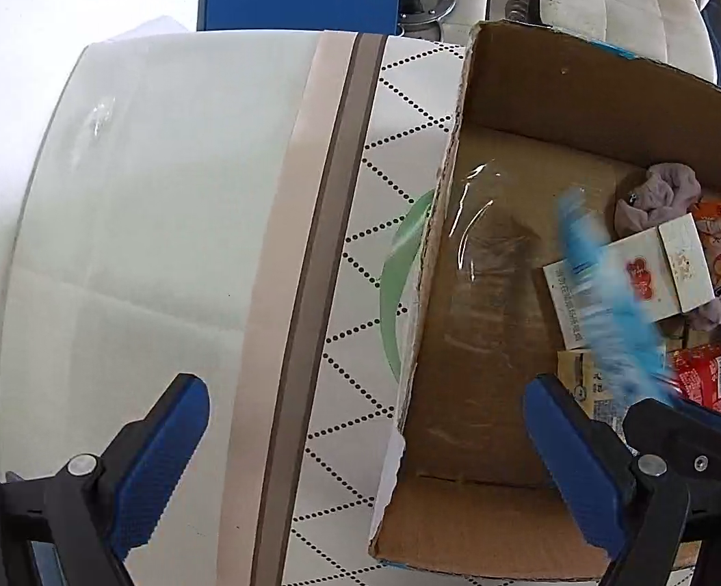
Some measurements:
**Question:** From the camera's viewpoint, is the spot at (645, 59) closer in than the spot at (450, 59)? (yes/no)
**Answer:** yes

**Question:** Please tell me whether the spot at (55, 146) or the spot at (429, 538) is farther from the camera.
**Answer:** the spot at (55, 146)

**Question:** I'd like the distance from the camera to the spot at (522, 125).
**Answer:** 0.244 m

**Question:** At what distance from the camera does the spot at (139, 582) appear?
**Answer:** 0.272 m

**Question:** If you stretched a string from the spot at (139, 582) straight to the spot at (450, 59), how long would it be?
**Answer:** 0.518 m

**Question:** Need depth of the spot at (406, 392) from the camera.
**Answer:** 0.160 m

